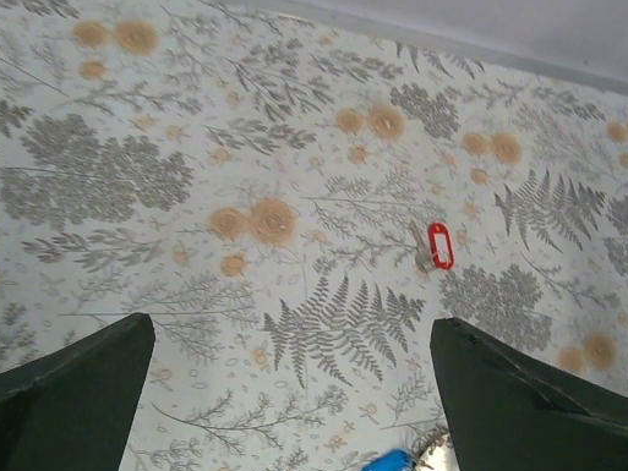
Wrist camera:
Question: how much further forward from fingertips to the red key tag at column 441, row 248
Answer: roughly 23.6cm

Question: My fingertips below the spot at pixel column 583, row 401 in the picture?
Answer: no

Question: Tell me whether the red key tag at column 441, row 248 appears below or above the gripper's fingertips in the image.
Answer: above

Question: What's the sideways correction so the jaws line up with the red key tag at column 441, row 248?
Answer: 14.3cm to the right

